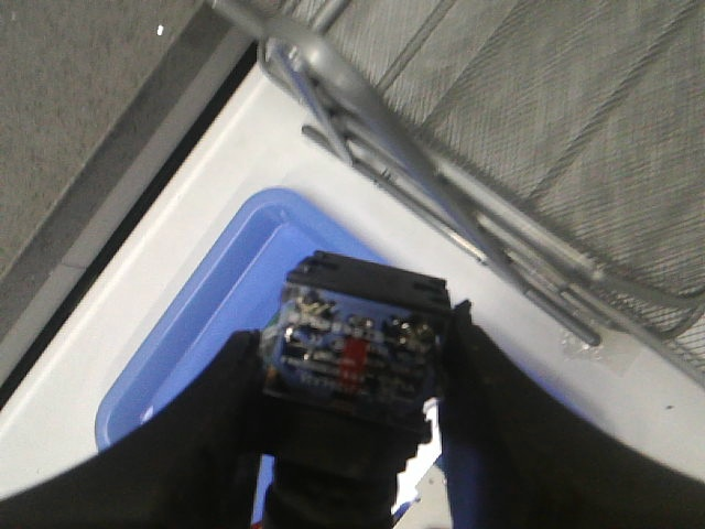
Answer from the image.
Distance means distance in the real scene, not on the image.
Compute the norm of the vector from point (598,433) to point (145,472).
Answer: 6.0 cm
Tell me the distance between the camera and point (334,170).
Answer: 45.6 cm
distance from camera to point (366,218)?
Answer: 44.1 cm
Depth of point (409,368) from the viewer?
Answer: 10.2 cm
Need depth of point (145,472) from the camera.
Answer: 6.7 cm
Measure the straight-line distance from point (631,222) to point (334,170).
Answer: 26.5 cm
